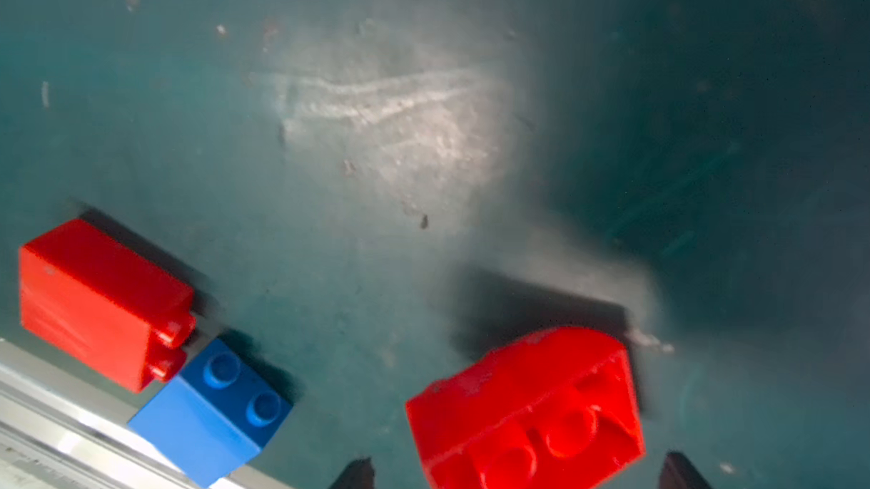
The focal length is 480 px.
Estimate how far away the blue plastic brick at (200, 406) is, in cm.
13.3
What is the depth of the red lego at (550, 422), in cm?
10.2
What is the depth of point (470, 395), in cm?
10.5
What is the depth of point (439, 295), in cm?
12.0
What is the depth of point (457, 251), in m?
0.11
